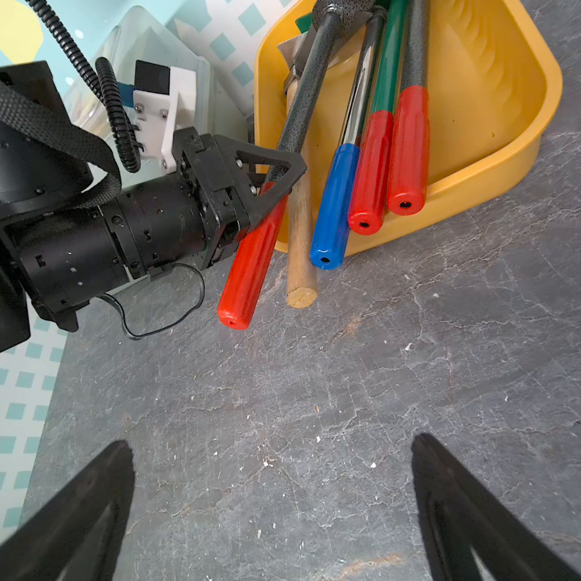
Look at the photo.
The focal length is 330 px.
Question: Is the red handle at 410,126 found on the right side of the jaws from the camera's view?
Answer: Yes.

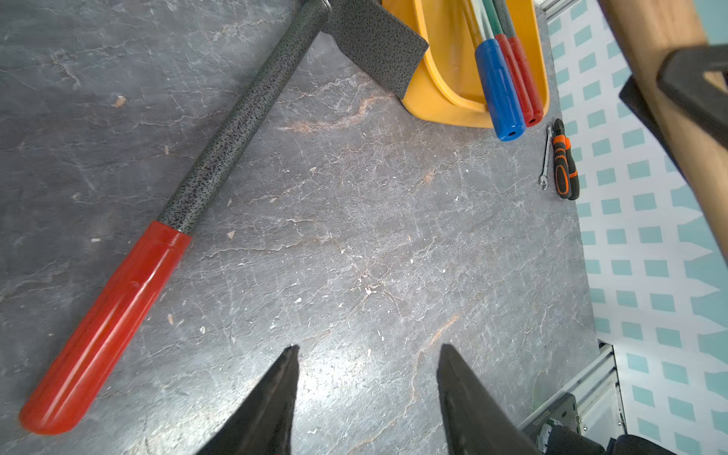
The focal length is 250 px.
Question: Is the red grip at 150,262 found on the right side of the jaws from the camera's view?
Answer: No.

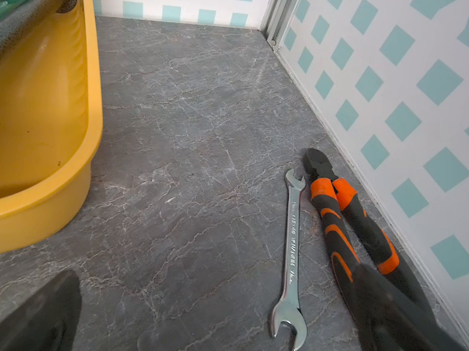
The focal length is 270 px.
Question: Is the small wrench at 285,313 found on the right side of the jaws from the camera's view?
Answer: Yes.

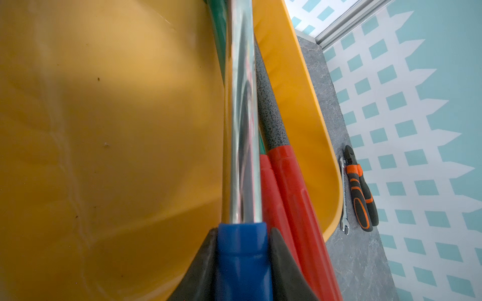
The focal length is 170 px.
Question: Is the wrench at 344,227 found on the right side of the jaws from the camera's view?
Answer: Yes.

